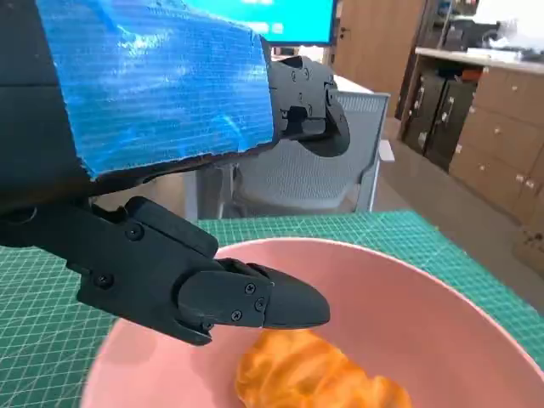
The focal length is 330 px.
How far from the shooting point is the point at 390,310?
0.717ft

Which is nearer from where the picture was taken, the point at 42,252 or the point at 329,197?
the point at 42,252

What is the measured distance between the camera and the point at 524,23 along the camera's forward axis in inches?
93.28

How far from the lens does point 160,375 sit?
173 mm

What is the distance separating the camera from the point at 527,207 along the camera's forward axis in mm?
1928

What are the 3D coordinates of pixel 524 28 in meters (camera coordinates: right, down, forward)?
(1.809, -1.266, 2.358)

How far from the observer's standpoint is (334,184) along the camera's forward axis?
998mm

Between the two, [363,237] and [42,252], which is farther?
[363,237]

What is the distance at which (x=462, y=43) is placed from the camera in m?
2.681

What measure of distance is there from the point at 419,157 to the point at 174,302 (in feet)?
10.572

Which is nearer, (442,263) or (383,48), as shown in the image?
(442,263)

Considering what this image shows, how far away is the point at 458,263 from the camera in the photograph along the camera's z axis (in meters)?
0.385

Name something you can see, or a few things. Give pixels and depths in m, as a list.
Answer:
- bread (314,377): 0.174 m

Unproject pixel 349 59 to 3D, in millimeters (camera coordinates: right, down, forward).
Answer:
(970, -1810, 4084)

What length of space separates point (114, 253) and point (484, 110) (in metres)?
2.696

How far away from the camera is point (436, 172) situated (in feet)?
8.767

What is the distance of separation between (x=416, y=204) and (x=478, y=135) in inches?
28.05

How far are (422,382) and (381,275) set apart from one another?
0.065m
